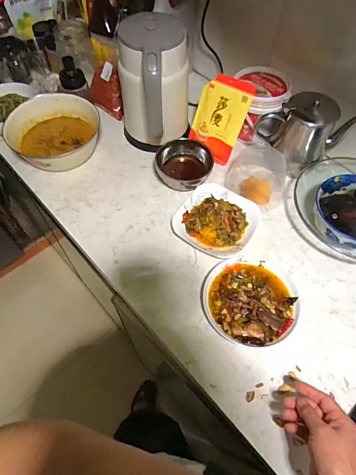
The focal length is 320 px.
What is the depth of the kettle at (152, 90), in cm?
67.5
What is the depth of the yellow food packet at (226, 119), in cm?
72.2
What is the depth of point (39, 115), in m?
0.681
